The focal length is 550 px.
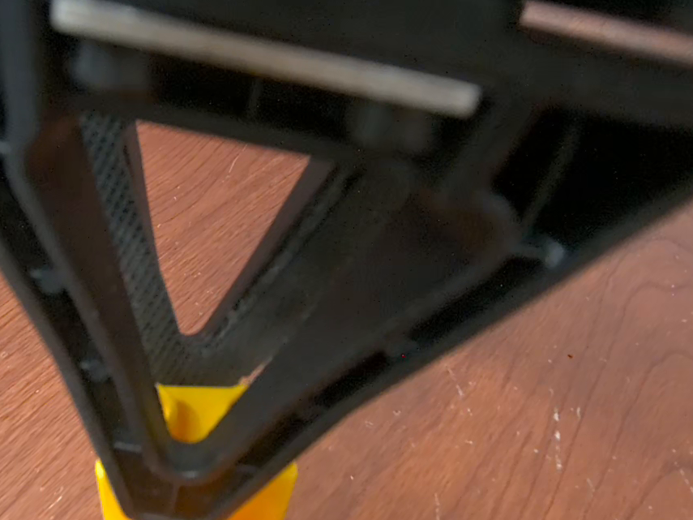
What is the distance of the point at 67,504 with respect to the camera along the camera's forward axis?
14.3 cm

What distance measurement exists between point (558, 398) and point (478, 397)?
0.030m

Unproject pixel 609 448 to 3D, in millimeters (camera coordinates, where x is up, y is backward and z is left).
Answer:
(-59, -213, -83)

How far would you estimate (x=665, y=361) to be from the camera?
0.252 meters

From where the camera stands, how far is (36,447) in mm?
152

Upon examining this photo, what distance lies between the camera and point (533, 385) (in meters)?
0.224

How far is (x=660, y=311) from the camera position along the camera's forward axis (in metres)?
0.273

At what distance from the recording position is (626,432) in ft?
0.720

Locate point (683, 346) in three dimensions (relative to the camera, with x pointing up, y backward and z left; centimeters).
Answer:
(-3.3, -26.0, -12.7)

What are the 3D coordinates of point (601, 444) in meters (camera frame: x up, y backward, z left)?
(-0.059, -0.213, -0.081)

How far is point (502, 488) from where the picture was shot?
189 millimetres

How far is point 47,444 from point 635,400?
208 millimetres

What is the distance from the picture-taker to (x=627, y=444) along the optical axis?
21.6 centimetres

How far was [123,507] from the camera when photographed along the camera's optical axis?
81 mm
